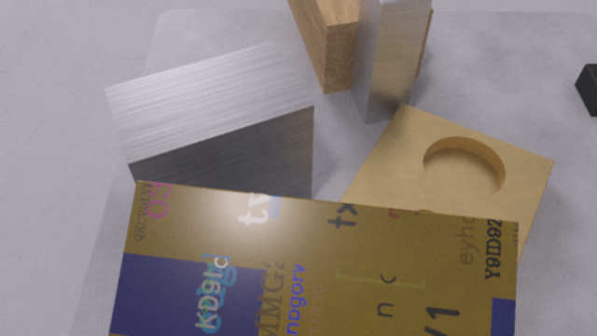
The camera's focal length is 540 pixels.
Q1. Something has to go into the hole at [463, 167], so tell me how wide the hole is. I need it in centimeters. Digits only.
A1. 4

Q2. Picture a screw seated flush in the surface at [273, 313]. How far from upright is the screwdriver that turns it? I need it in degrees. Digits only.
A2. 26

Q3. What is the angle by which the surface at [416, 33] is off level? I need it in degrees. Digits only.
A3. 90

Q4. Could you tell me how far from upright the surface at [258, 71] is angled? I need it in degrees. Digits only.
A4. 90

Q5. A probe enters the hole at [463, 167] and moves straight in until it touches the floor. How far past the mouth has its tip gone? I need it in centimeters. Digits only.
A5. 1

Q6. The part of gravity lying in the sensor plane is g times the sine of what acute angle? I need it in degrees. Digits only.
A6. 38

